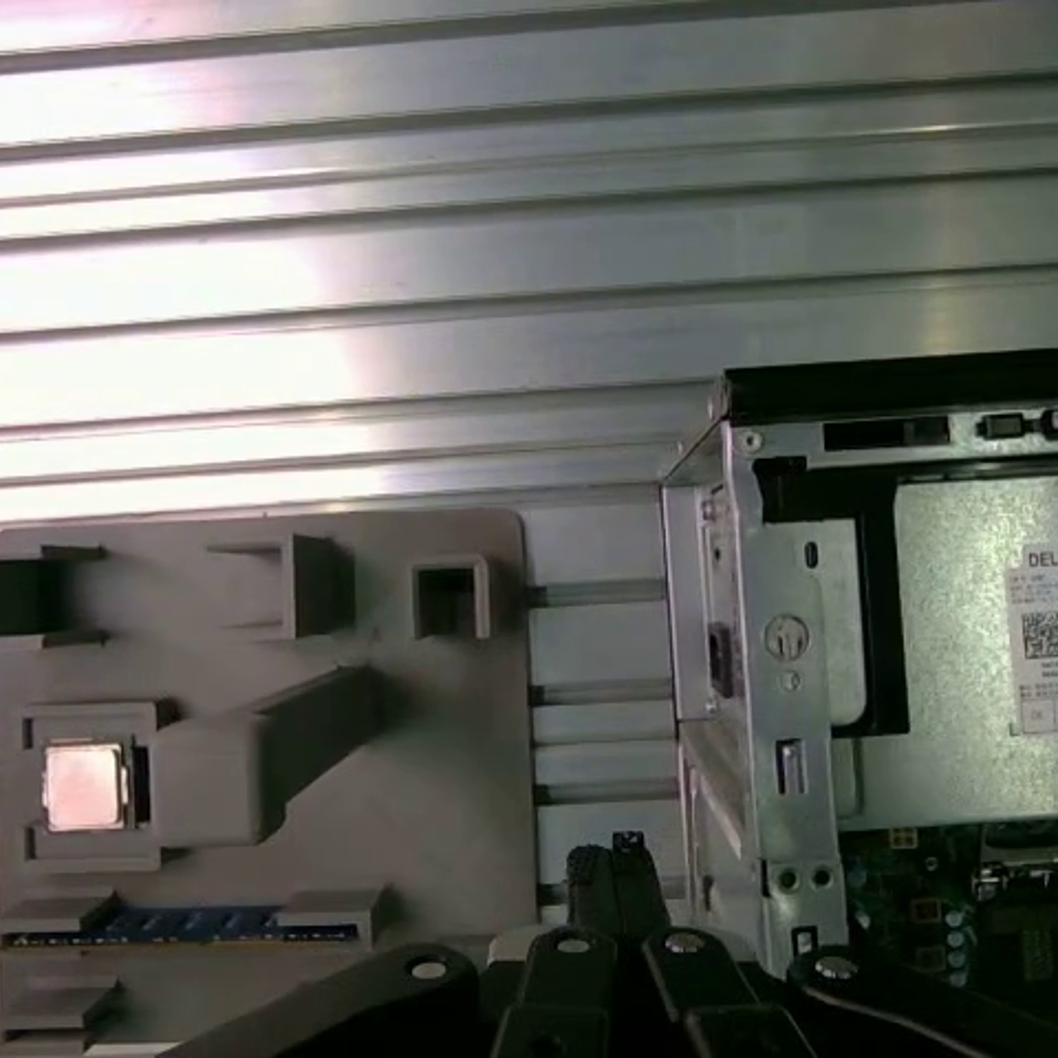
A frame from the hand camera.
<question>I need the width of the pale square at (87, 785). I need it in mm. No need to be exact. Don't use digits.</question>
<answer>Thirty-three millimetres</answer>
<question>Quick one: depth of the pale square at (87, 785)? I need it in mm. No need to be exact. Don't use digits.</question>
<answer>Three hundred thirty-seven millimetres</answer>
